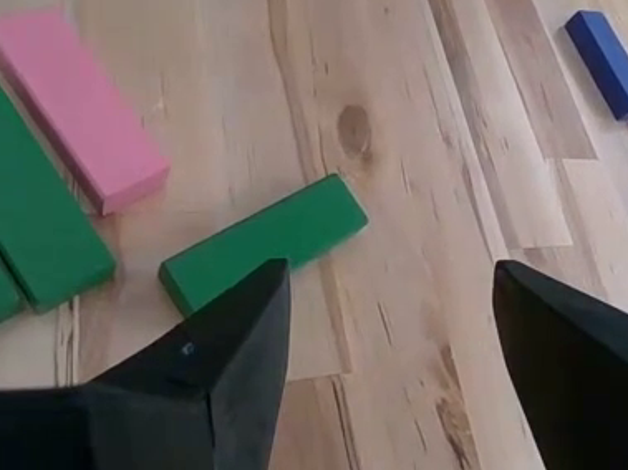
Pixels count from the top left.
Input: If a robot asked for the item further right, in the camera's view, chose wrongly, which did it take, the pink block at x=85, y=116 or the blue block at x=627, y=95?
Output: the pink block
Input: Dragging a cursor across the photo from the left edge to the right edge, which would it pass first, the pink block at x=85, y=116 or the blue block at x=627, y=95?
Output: the pink block
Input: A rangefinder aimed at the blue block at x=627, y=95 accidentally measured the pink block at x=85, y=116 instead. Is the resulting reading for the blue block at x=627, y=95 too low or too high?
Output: too low
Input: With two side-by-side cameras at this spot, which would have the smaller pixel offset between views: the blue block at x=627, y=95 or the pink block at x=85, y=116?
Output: the blue block
